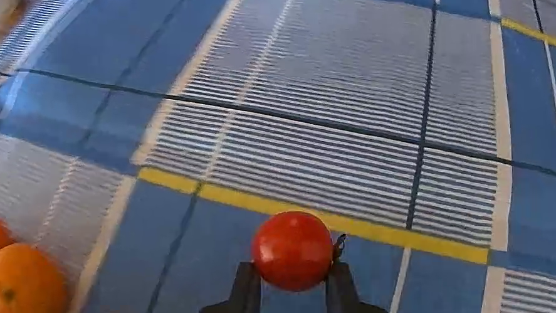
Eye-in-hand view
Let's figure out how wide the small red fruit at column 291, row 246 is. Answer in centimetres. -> About 2.4 cm
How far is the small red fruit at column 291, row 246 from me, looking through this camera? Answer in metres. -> About 0.111 m
